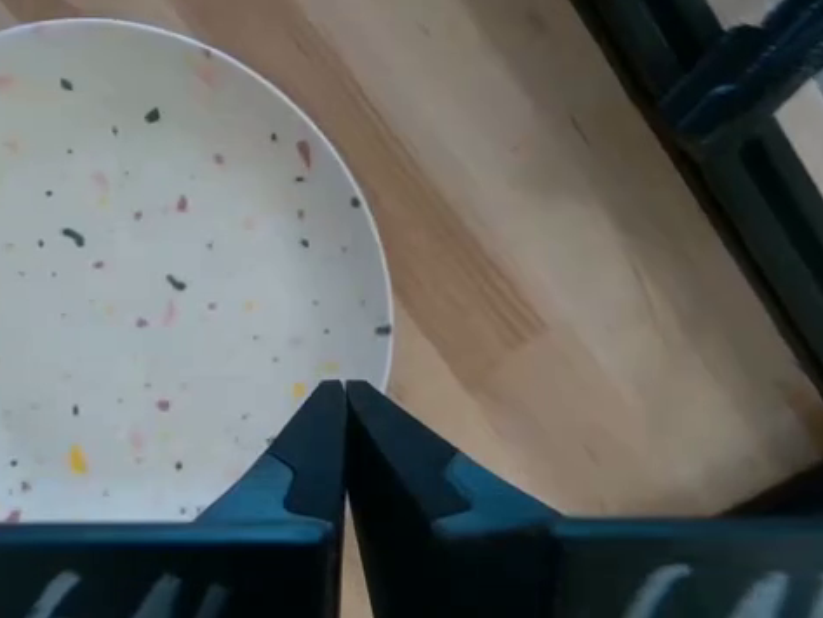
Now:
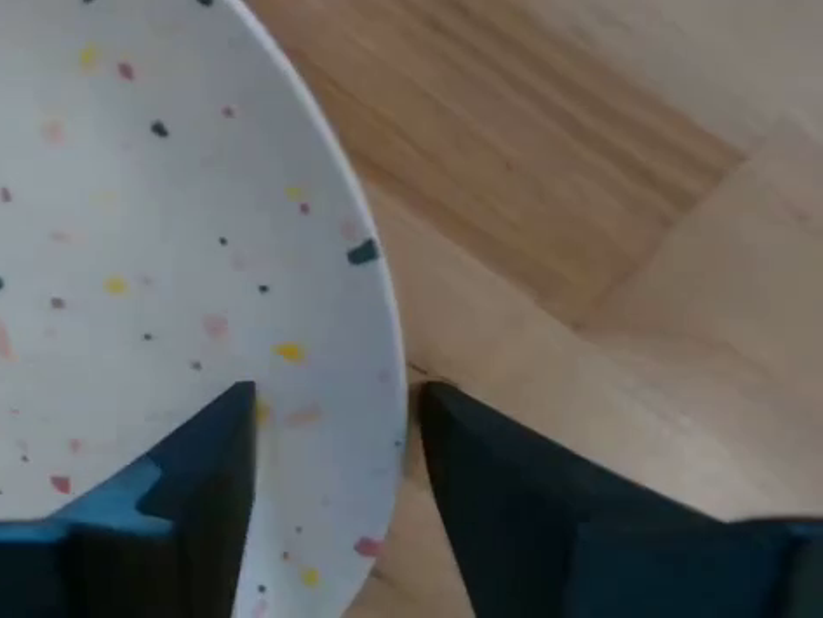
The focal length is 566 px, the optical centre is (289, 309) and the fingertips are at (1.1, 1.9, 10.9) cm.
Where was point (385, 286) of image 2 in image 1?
[388, 349]
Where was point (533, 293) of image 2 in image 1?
[448, 362]
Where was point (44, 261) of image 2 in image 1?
[215, 283]
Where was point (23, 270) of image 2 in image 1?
[201, 284]
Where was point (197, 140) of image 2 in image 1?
[322, 255]
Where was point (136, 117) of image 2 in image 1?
[296, 234]
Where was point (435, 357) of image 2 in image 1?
[395, 383]
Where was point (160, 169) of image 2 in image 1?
[297, 261]
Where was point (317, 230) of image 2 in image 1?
[364, 314]
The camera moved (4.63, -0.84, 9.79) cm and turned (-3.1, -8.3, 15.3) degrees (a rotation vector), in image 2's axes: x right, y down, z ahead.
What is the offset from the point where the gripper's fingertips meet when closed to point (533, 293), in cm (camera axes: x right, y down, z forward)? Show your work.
In image 1: (448, 362)
Lens distortion: small
Without the rotation = (448, 362) rotated by (3.1, 8.3, -15.3) degrees = (544, 276)
Disparity in y = 276 - 293 = -17 px
Pixels from centre = 276 - 309 = -33 px
Depth = (focal length · move down - pixels from centre · move ahead) / disparity = (566 · (-0.84) - (-33) · 9.79) / (-17) = (-475.44 - (-323.07)) / (-17) = -152.37 / (-17) = 9.0 cm
Right of the camera = (x - centre x) · depth / focal length = (533 - 289) · 9.0 / 566 = 3.9 cm
Down from the camera = (y - centre y) · depth / focal length = (293 - 309) · 9.0 / 566 = -0.3 cm
Offset = (right, down, depth) - fingertips = (3.9, -0.3, 9.0) - (1.1, 1.9, 10.9) = (2.8, -2.2, -1.9) cm
Between the fingers? no
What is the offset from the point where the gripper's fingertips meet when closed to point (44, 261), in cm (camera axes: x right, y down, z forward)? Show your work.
In image 1: (215, 283)
Lens distortion: small
Without the rotation = (215, 283) rotated by (3.1, 8.3, -15.3) degrees = (288, 262)
Disparity in x = 288 - 44 = 244 px
Pixels from centre = 288 - 289 = -1 px
Depth = (focal length · move right - pixels from centre · move ahead) / disparity = (566 · 4.63 - (-1) · 9.79) / 244 = (2620.58 - (-9.79)) / 244 = 2630.37 / 244 = 10.8 cm
Right of the camera = (x - centre x) · depth / focal length = (44 - 289) · 10.8 / 566 = -4.7 cm
Down from the camera = (y - centre y) · depth / focal length = (261 - 309) · 10.8 / 566 = -0.9 cm
Offset = (right, down, depth) - fingertips = (-4.7, -0.9, 10.8) - (1.1, 1.9, 10.9) = (-5.8, -2.8, -0.1) cm
Between the fingers? no
